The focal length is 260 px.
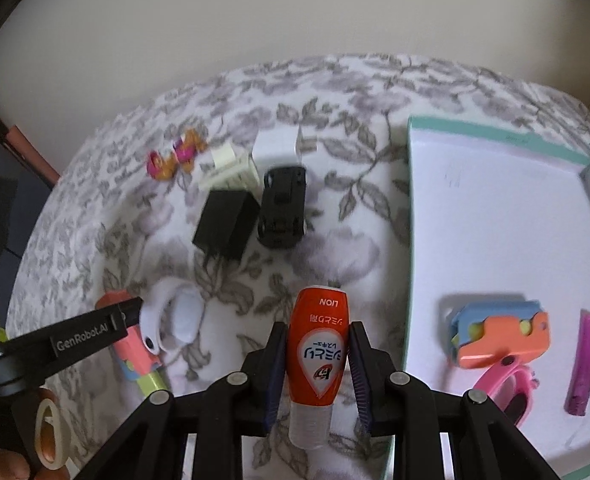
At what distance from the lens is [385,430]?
0.057 meters

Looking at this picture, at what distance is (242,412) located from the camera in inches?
2.52

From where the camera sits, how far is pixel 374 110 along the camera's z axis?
25.4 cm

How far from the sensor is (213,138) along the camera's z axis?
30.7cm

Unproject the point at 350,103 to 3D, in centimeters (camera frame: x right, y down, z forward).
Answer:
(6.1, -16.0, 27.0)

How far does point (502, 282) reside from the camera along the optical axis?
0.139m

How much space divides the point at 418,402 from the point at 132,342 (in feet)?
0.598

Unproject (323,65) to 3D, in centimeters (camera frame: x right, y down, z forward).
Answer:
(3.7, -26.9, 33.6)

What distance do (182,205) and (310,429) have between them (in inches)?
9.53

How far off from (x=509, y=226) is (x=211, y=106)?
41.3 cm

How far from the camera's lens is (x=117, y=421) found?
16.4cm

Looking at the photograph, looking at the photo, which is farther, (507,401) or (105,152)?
(105,152)

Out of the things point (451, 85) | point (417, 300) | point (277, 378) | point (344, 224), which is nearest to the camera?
point (277, 378)

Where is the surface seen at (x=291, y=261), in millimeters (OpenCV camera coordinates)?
(-2, 16, 195)

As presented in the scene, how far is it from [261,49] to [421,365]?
514mm

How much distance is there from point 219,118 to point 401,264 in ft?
0.998

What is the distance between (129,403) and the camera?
172 millimetres

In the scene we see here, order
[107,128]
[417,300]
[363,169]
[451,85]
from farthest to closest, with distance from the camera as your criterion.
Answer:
[107,128] → [451,85] → [363,169] → [417,300]

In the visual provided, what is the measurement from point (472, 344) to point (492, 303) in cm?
3.2

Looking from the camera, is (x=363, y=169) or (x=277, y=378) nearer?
(x=277, y=378)

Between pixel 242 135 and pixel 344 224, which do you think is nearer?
pixel 344 224

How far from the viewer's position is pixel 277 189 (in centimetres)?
19.9

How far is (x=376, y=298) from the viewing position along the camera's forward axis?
165mm
